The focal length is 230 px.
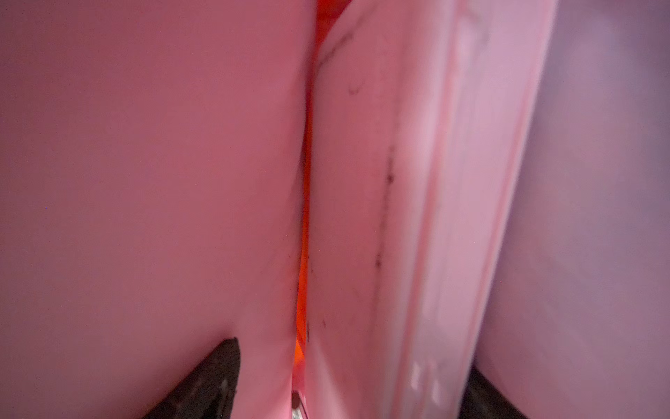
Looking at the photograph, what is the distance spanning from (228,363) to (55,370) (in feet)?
0.148

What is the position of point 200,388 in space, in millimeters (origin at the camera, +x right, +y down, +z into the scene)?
(-39, 47, 70)

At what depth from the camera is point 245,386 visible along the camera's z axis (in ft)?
0.362

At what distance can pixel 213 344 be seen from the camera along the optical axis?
0.087 metres

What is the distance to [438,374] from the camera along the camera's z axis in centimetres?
6.5

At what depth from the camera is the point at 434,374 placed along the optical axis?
65 millimetres

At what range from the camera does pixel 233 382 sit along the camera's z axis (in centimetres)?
8.8

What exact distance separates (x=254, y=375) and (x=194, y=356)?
44 millimetres

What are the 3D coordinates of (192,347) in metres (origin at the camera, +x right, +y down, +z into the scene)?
(-0.047, 0.041, 0.079)

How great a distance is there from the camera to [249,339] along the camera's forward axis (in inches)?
4.12

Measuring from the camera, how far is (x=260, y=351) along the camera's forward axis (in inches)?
4.47

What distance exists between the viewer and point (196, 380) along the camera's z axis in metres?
0.071

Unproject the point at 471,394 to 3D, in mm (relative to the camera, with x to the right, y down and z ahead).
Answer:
(37, 43, 61)

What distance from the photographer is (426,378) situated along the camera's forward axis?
0.064m
